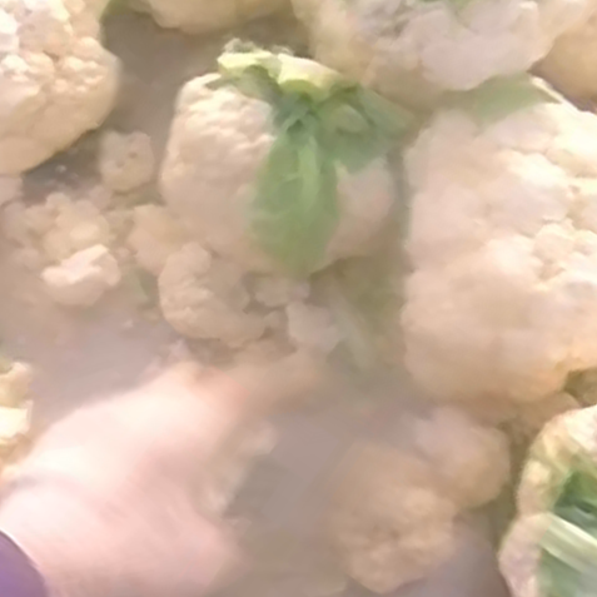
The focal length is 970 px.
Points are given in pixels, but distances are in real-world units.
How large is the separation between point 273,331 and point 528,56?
0.691ft

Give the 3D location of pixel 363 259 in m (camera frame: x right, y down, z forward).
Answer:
(0.038, -0.023, 0.569)

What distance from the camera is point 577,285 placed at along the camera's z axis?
0.469m

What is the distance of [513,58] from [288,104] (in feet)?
0.375

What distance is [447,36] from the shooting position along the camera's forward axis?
0.464 m

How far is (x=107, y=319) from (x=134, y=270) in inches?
1.33

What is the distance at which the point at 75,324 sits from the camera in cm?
57.6

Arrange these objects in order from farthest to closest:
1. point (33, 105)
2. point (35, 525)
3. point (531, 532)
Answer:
1. point (33, 105)
2. point (531, 532)
3. point (35, 525)

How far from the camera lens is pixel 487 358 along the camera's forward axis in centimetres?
48.0

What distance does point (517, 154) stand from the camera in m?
0.477

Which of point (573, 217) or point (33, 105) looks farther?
point (33, 105)

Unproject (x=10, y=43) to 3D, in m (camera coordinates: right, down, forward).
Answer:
(-0.158, -0.140, 0.535)

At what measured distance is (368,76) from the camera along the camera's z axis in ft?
1.885

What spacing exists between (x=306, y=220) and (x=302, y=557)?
18.2cm

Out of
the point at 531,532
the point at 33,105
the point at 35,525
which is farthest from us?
the point at 33,105

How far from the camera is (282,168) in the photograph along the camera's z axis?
0.491m

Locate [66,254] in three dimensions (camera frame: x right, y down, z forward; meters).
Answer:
(-0.136, -0.026, 0.574)

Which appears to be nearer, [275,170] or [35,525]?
[35,525]

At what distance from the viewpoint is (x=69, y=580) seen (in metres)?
0.395

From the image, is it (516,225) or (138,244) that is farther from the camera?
(138,244)

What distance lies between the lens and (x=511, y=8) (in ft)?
1.499

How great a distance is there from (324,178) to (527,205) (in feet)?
0.338

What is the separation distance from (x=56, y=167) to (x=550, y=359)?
33.6cm
